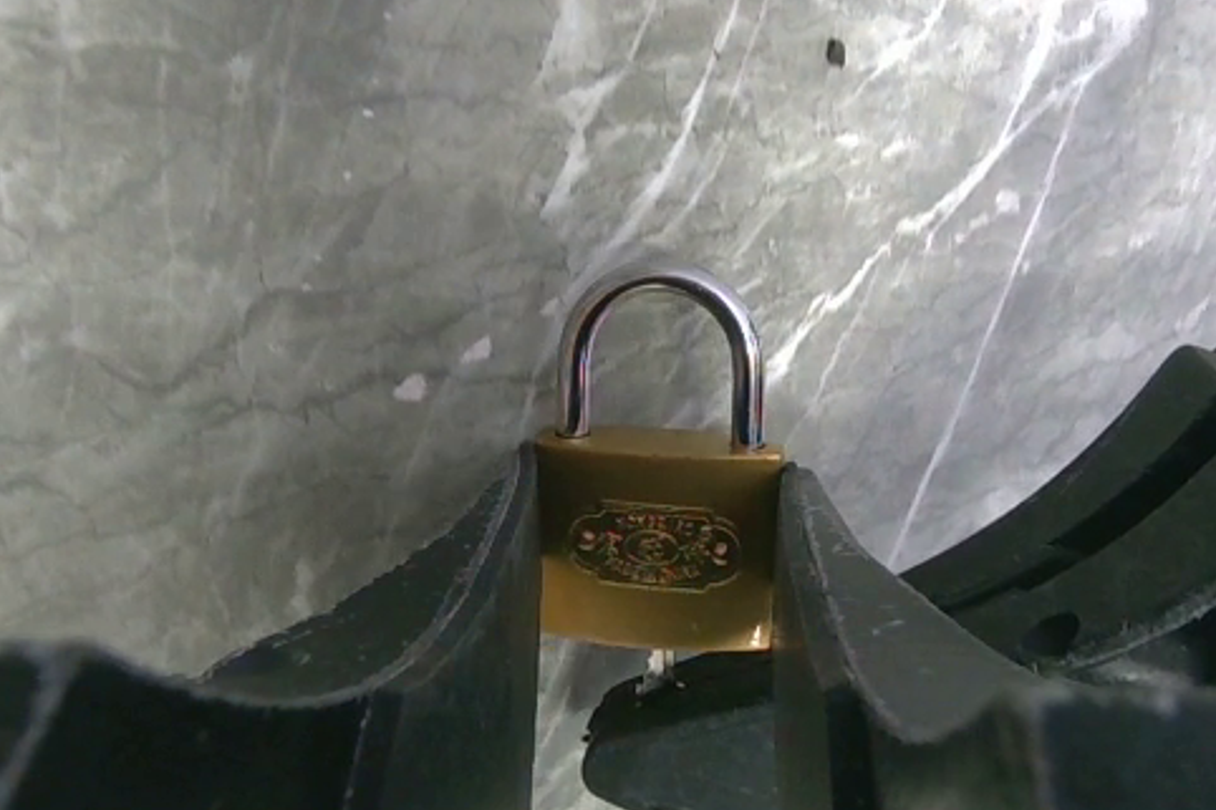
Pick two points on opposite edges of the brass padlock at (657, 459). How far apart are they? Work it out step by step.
Actual size ≈ 3.6 cm
Opposite edges: (538, 459), (783, 459)
Size in pixels = 783 − 538 = 245 px
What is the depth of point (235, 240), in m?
0.12
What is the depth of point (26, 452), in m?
0.11
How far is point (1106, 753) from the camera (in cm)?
3.2
